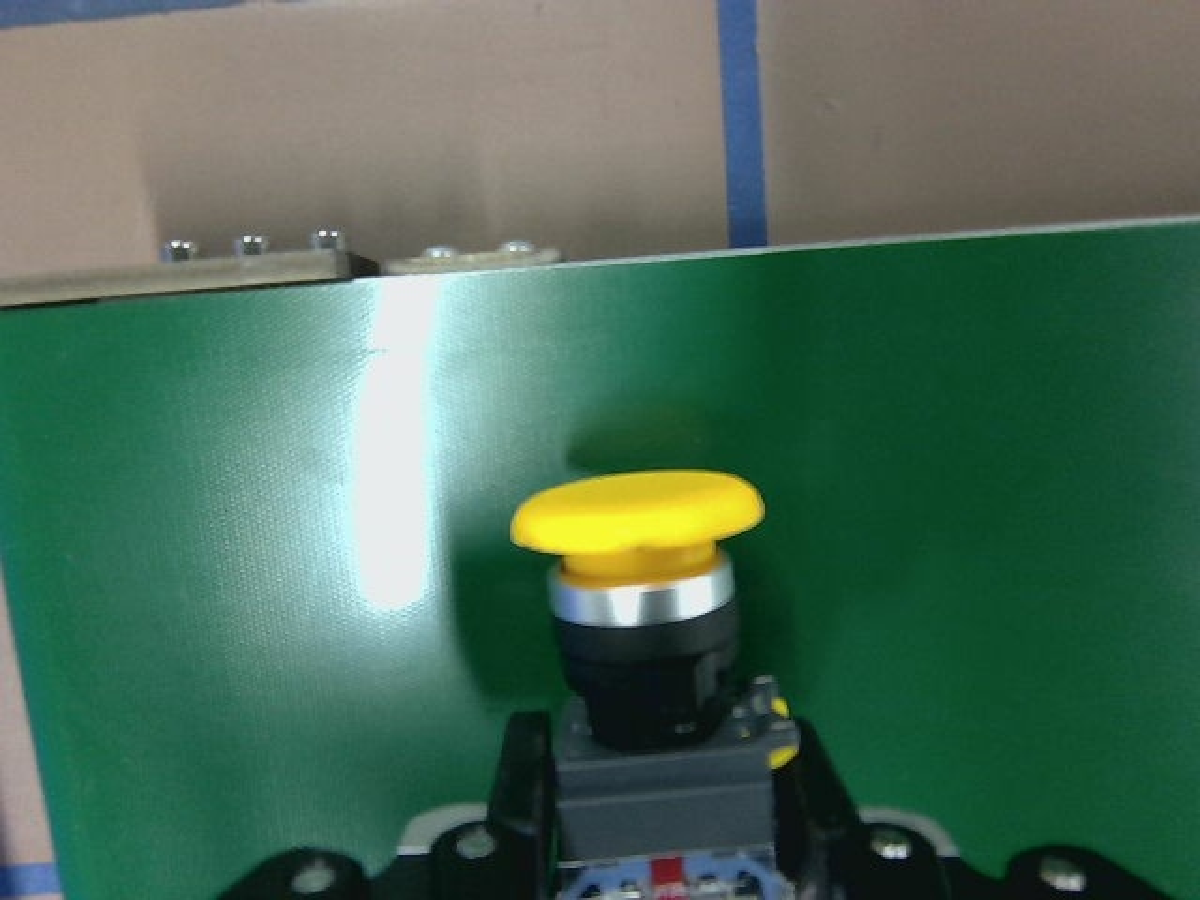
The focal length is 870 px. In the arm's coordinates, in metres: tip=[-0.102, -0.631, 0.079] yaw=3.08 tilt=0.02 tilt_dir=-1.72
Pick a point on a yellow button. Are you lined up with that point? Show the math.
Yellow button: at (630, 525)
Spot straight below the gripper: (672, 765)
Offset right in the image ≈ -0.007 m
Offset up in the image ≈ 0.048 m
Image right, in the arm's axes = (cos(yaw), sin(yaw)) = (cos(3.08), sin(3.08)) = (-0.998, 0.062)
Image up, in the arm's axes = (-sin(yaw), cos(yaw)) = (-0.062, -0.998)
Move = offset right * image right + offset up * image up = -0.007 * (-0.998, 0.062) + 0.048 * (-0.062, -0.998) = (0.004, -0.048) m
Target = tip + move = (-0.102, -0.631) + (0.004, -0.048) = (-0.098, -0.679) m
Distance to move = sqrt(0.004^2 + (-0.048)^2) = 0.048 m
Lined up (within 0.02 m)? 0.048 >= 0.02, so no
